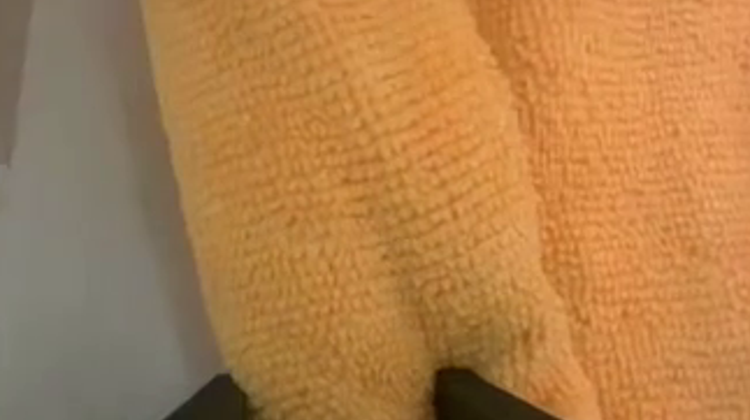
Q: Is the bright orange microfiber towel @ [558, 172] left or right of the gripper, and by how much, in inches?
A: right: 1.2 in
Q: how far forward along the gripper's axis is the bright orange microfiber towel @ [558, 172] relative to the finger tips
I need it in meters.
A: 0.012 m
